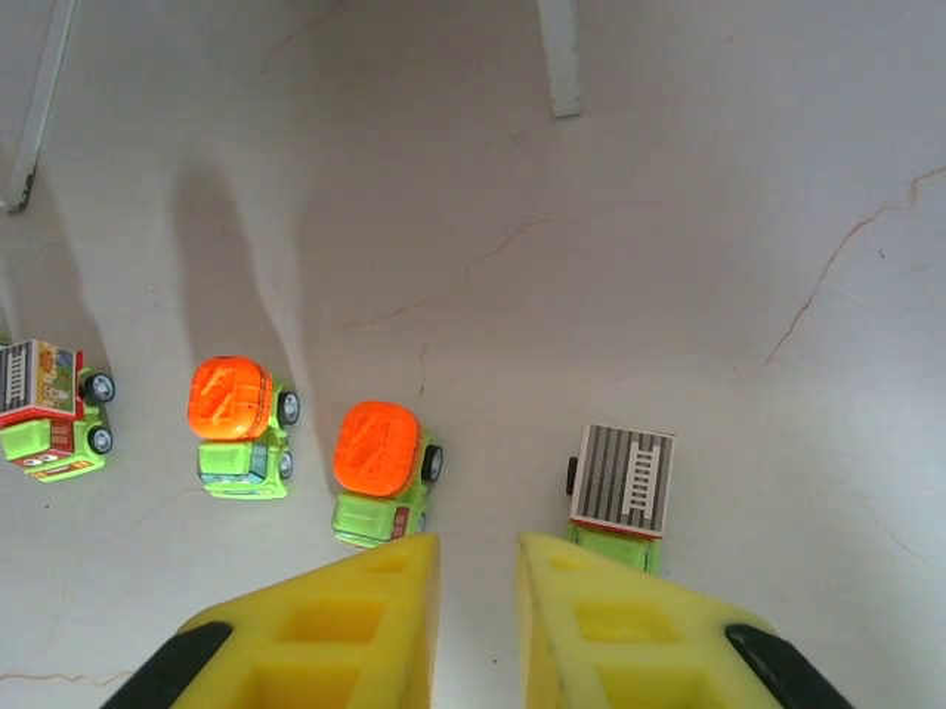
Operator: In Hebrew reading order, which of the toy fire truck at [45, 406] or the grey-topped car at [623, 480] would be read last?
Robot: the toy fire truck
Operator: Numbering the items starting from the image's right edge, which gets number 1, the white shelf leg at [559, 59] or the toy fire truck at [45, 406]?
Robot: the white shelf leg
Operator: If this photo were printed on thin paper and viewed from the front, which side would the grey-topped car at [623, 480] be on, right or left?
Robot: right
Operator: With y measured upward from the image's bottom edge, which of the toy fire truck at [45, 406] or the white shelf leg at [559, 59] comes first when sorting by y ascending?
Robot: the toy fire truck
